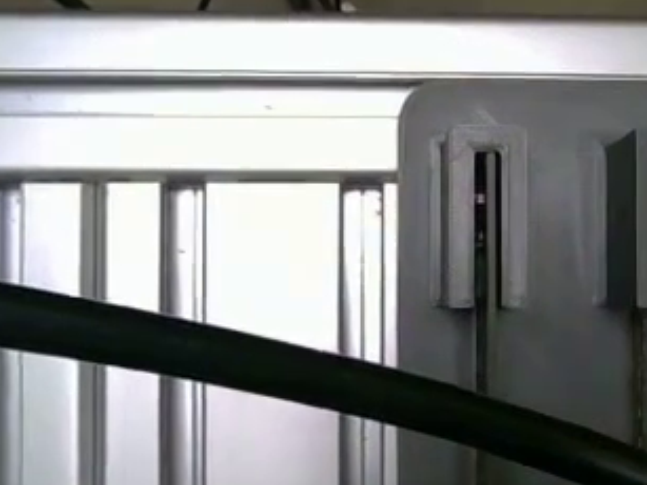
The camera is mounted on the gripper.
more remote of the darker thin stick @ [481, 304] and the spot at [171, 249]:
spot at [171, 249]
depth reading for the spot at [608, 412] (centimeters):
17.2
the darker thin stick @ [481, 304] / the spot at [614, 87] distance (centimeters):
6.1
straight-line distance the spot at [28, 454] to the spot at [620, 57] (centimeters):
16.1
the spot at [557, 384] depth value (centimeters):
17.4
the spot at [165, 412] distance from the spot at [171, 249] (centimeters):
3.7
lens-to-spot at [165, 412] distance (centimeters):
19.2
